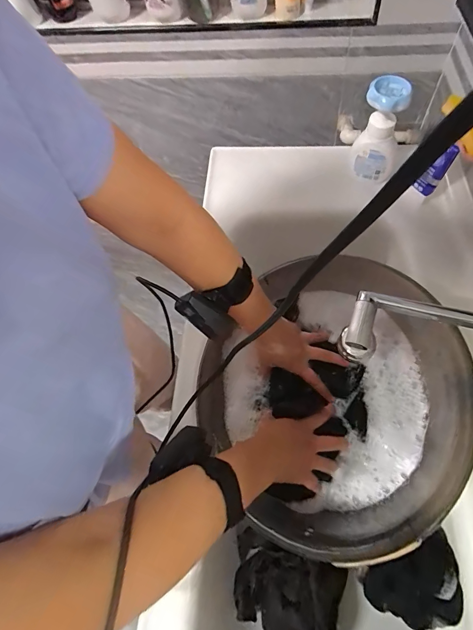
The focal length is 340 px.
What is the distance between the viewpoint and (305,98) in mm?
769

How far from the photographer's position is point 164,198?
0.338m

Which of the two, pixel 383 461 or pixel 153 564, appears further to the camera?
pixel 383 461

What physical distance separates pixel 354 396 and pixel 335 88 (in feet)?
2.276

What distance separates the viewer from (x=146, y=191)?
327 mm

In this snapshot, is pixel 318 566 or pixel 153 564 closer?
pixel 153 564

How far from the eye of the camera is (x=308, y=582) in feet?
1.502

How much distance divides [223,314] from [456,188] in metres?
0.517

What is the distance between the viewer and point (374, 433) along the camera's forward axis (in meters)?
0.507

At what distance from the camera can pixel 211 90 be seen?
75.2 centimetres

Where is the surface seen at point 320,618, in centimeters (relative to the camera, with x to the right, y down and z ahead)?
(10.3, 34.4, 44.0)

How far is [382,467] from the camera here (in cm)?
49.7

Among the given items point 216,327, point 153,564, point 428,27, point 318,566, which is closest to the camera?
point 153,564

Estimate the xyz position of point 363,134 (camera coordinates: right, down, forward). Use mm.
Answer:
(230, -327, 555)

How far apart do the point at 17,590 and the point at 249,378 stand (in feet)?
1.206

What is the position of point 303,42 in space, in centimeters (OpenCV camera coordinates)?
(13.8, -55.9, 61.9)

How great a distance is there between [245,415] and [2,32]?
1.614 ft

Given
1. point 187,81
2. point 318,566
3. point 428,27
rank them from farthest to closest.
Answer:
1. point 187,81
2. point 428,27
3. point 318,566

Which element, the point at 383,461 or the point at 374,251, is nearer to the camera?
the point at 383,461

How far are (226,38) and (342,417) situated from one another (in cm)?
74.9

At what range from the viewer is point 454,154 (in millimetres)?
490

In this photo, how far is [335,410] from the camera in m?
0.537
